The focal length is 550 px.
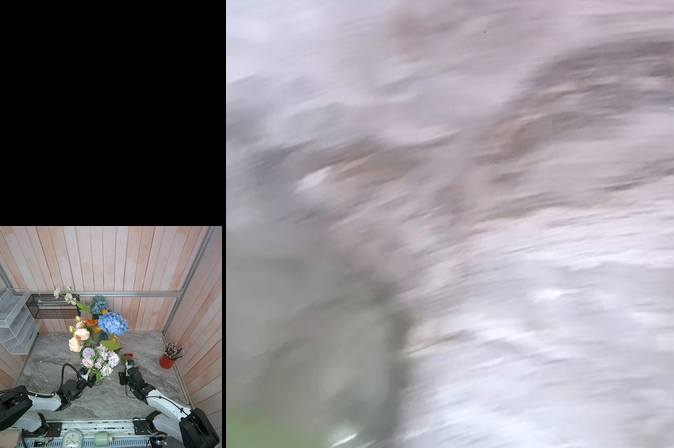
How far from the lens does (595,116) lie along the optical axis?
237 millimetres

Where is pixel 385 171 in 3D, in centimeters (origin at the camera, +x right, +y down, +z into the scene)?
(-3.0, -2.6, 30.1)

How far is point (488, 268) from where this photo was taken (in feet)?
0.80

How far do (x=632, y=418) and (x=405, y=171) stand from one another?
0.16 meters

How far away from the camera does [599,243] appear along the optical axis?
0.21 meters

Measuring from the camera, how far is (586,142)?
235 millimetres

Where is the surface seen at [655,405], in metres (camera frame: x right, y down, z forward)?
(0.071, 0.059, 0.183)

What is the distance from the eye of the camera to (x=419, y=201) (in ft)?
0.92

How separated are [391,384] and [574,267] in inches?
3.60

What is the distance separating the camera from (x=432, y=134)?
0.29 metres

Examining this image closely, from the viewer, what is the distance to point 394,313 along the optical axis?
264mm

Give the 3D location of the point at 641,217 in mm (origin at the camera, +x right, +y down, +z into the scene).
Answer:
(76, -2, 207)

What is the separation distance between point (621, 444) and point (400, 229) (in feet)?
0.47

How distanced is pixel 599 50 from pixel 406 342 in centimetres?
15.2

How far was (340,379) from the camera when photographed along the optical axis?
0.878 ft

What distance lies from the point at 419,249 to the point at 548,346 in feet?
0.27

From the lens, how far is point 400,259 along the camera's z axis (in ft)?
0.90
